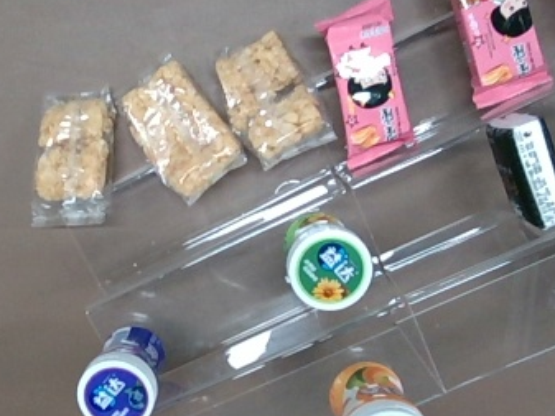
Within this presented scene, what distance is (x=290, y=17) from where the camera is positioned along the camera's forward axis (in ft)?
1.84

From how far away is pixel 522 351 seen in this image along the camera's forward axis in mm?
603

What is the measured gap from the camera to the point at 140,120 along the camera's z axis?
1.776 ft

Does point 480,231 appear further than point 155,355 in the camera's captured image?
Yes

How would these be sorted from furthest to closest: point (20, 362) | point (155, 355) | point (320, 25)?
point (20, 362) > point (320, 25) > point (155, 355)

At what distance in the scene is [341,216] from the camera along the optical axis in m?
0.58

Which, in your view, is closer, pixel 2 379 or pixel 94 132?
pixel 94 132

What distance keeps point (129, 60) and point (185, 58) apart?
4.9 cm

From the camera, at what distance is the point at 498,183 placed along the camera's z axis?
0.58 m

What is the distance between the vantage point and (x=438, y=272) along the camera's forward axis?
1.951 ft

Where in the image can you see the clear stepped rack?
[399,288]

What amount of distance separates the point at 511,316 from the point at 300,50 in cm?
30.8

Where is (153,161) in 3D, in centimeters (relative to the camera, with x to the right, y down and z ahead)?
(-10.6, -3.9, 54.0)

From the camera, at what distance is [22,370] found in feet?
1.93

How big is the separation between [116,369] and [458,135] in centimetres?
34.9

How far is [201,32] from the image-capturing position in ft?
1.84

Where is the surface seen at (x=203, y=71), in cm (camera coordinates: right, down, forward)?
(-6.6, -11.9, 56.4)

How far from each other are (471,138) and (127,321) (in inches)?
13.87
